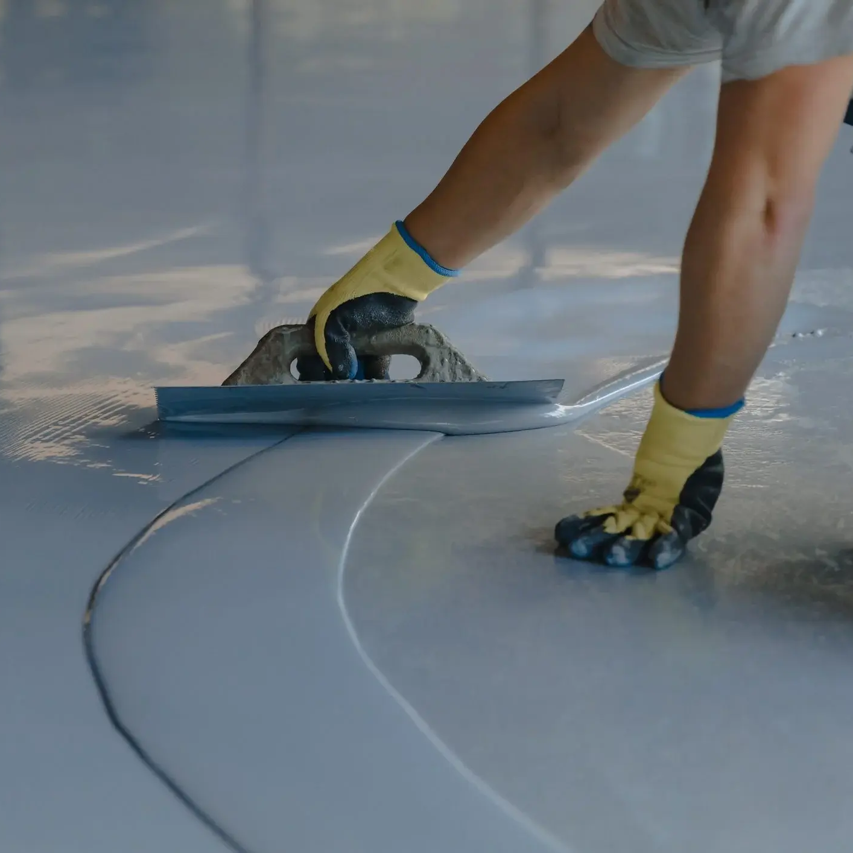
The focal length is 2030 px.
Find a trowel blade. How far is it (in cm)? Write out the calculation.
Position in the image: (342, 398)
Edge pixels: (161, 406), (561, 390)
Span in pixels = √((561 − 161)² + (406 − 390)²) = 400 px
True span ≈ 48.1 cm
Depth = focal length × true span / span in pixels = 2030 × 48.1 / 400 = 244.1 cm
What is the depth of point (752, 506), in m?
2.207
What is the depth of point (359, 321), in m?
2.485
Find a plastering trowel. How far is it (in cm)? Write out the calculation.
Position in the image: (355, 397)
Edge pixels: (155, 393), (562, 381)
Span in pixels = √((562 − 155)² + (393 − 381)²) = 407 px
True span ≈ 49.5 cm
Depth = focal length × true span / span in pixels = 2030 × 49.5 / 407 = 246.9 cm
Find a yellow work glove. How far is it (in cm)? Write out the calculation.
Position in the image: (657, 493)
Edge pixels: (602, 561), (738, 403)
Span in pixels = √((738 − 602)² + (561 − 403)²) = 208 px
True span ≈ 21.3 cm
Depth = focal length × true span / span in pixels = 2030 × 21.3 / 208 = 207.9 cm
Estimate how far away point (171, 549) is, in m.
2.033
